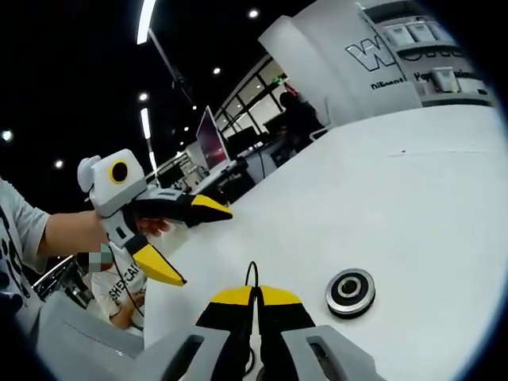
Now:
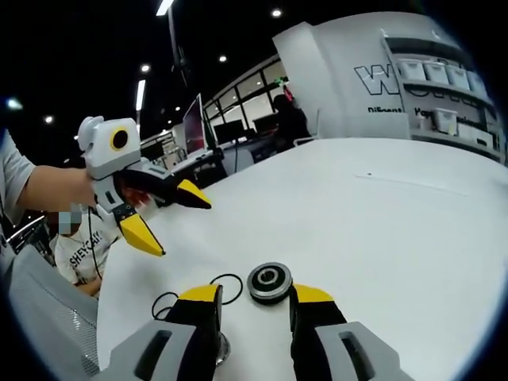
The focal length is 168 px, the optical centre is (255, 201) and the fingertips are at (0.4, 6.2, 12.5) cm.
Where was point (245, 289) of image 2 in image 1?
[323, 304]
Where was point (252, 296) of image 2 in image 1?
[332, 312]
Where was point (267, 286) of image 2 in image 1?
[350, 300]
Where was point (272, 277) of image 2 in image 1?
[355, 288]
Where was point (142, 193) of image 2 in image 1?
[158, 220]
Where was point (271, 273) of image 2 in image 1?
[353, 283]
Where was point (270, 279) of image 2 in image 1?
[352, 291]
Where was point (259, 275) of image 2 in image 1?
[340, 287]
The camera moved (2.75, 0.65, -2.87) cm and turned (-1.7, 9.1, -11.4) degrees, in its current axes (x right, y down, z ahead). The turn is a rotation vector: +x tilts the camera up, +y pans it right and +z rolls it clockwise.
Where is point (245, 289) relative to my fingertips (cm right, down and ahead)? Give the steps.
Same point in image 1: (323, 304)
Lens distortion: too large to triangulate
Estimated depth: about 15.9 cm
Right of the camera: about -1.1 cm
Down from the camera: about 9.1 cm
From the fingertips = (right, down, depth) - fingertips = (-1.1, 9.1, 15.9) - (0.4, 6.2, 12.5) = (-1.5, 2.9, 3.4) cm
Is that point where the fingertips would close? no
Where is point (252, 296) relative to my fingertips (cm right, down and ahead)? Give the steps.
Same point in image 1: (332, 312)
Lens distortion: too large to triangulate
Estimated depth: about 14.1 cm
Right of the camera: about -0.3 cm
Down from the camera: about 8.9 cm
From the fingertips = (right, down, depth) - fingertips = (-0.3, 8.9, 14.1) - (0.4, 6.2, 12.5) = (-0.7, 2.7, 1.6) cm
Is that point where the fingertips would close? no
